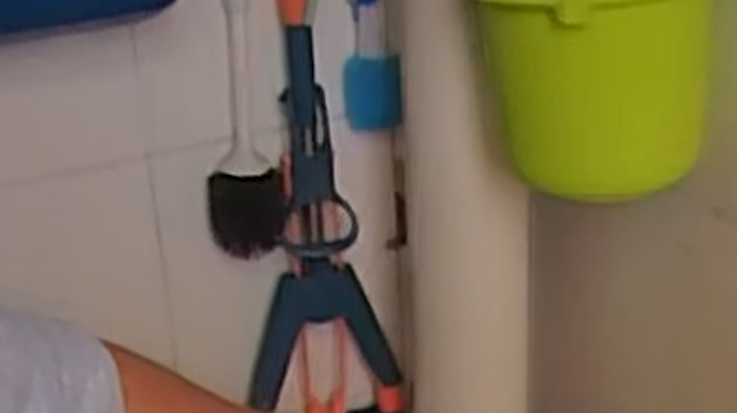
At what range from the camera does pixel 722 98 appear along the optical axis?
42.30 inches

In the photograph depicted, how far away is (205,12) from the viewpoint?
1.291 meters

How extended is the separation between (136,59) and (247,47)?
0.344 feet

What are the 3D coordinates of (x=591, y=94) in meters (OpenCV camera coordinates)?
(0.161, -0.081, 1.019)

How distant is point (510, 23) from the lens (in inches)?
40.14

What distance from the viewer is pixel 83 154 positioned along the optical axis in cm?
129.9

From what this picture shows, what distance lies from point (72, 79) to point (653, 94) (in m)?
0.565

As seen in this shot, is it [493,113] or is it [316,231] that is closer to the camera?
[493,113]

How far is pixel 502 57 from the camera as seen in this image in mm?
1076

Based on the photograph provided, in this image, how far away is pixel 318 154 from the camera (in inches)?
53.24

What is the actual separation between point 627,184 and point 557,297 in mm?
231

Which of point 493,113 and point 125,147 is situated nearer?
point 493,113

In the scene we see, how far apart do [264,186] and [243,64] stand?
0.395 ft

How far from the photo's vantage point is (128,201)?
1.324 metres

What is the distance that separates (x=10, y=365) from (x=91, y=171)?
0.999 m

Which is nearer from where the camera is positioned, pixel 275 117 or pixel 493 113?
pixel 493 113

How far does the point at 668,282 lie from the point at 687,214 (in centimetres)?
6.6

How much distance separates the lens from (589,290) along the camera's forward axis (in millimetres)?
1228

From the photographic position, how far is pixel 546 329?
4.232 ft

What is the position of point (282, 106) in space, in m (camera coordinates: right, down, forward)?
(-0.083, -0.097, 1.333)

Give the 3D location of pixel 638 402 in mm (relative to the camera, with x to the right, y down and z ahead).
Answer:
(238, 174, 1234)
